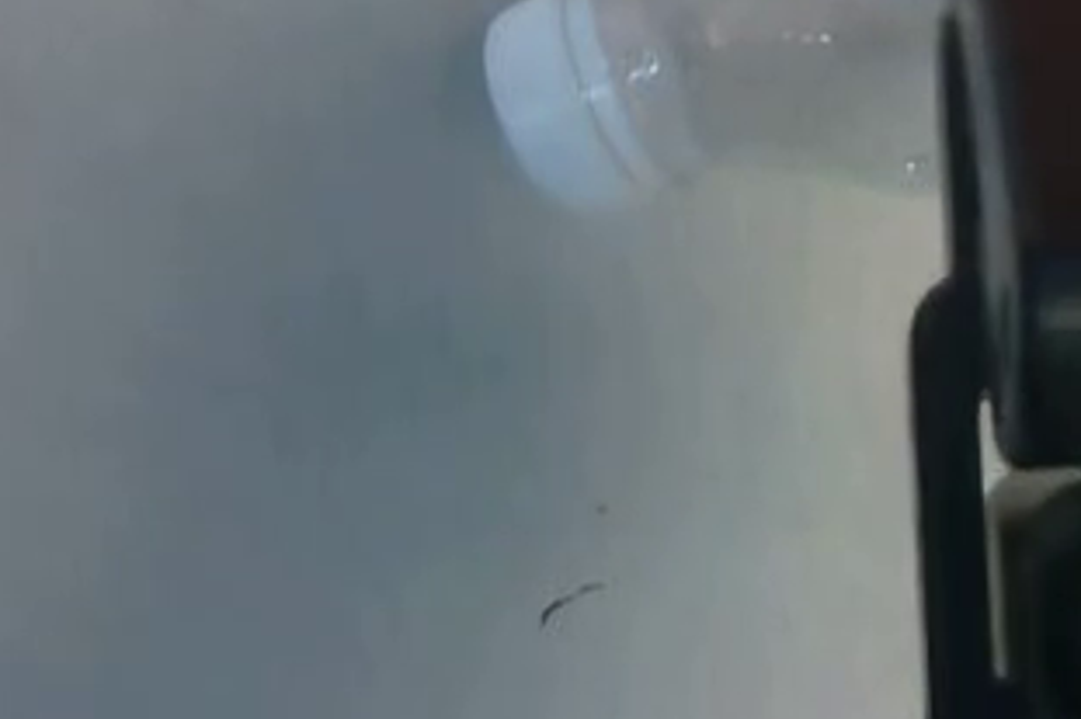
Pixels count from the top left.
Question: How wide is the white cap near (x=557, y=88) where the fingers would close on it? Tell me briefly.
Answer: Around 0.018 m across.

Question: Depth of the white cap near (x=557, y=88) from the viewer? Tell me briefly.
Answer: Around 0.291 m.

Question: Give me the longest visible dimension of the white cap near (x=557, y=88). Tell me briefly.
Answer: Somewhere around 0.031 m.

